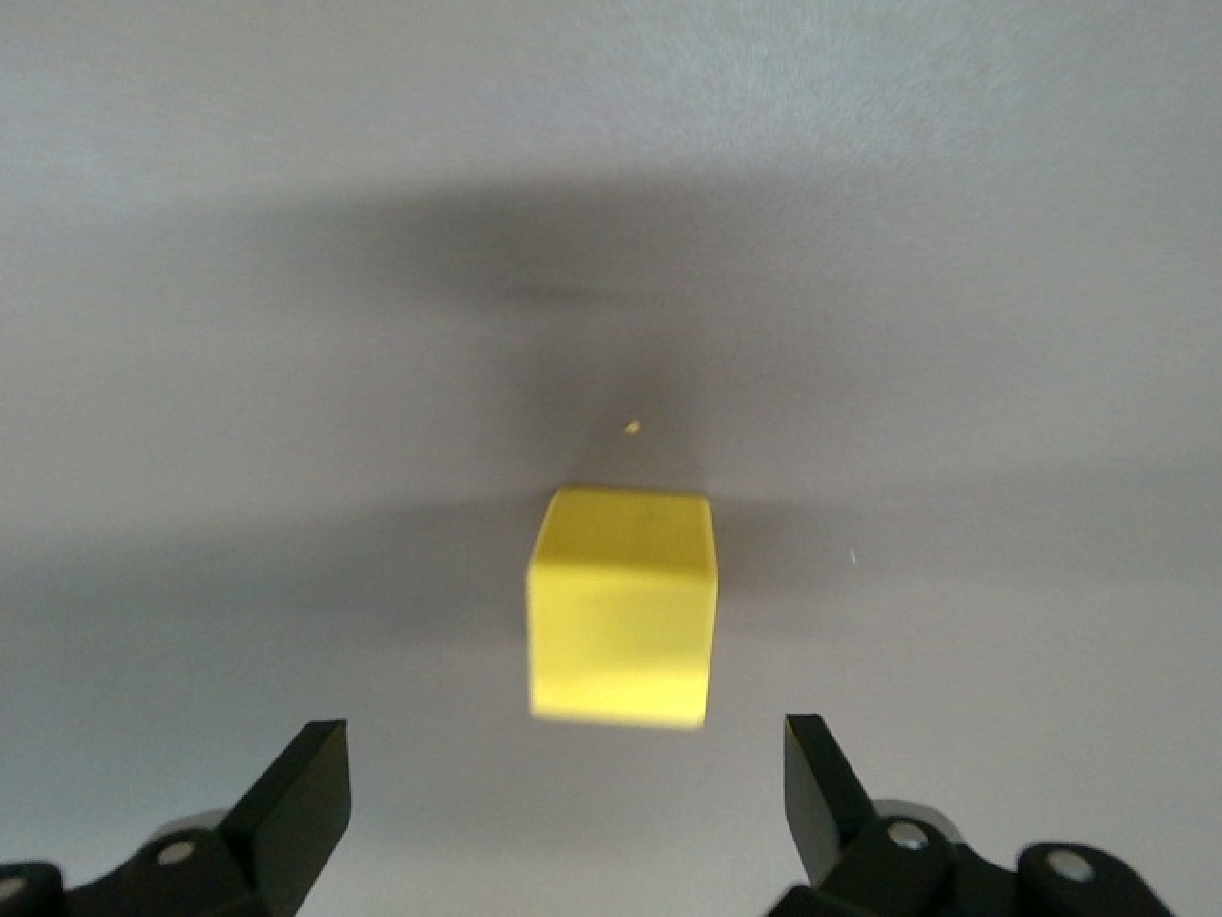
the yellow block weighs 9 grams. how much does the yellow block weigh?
9 grams
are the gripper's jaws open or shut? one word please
open
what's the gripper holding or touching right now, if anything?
it isn't holding or touching anything.
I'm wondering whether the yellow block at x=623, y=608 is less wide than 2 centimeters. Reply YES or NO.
NO
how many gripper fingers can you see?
two fingers
